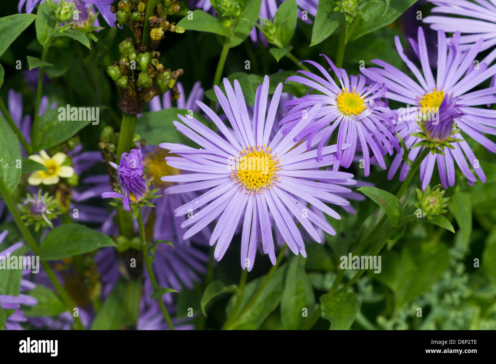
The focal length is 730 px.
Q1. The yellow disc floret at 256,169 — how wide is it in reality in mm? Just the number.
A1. 14

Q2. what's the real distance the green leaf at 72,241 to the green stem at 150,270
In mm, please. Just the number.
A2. 27

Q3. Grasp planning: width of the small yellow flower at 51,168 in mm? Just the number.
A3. 13

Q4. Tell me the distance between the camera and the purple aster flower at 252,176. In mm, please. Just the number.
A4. 201

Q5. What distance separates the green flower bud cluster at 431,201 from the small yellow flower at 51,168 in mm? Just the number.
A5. 114

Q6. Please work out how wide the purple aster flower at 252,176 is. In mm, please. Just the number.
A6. 52

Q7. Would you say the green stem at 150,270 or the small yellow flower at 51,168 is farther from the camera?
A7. small yellow flower

